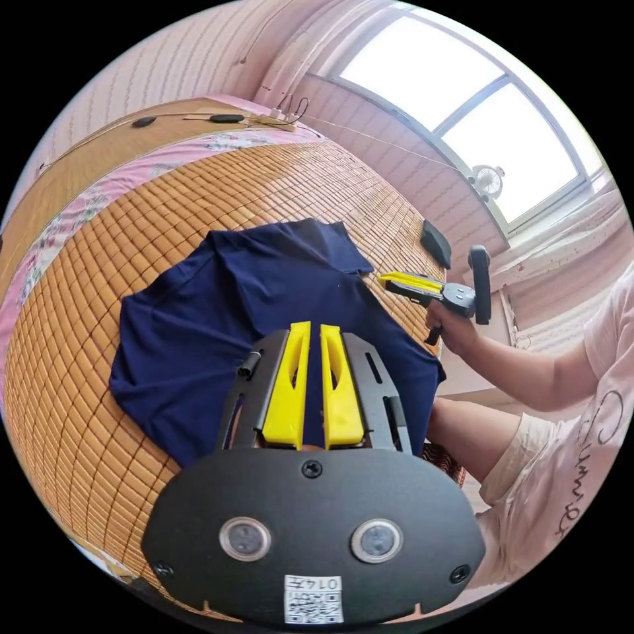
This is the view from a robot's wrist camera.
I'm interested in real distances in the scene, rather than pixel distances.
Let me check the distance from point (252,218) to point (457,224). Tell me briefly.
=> Measured point to point, point (252,218) and point (457,224) are 146.6cm apart.
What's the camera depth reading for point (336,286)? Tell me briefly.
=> Point (336,286) is at a depth of 31.3cm.
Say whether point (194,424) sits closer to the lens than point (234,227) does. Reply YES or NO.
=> YES
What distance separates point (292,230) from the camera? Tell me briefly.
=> Point (292,230) is at a depth of 30.8cm.
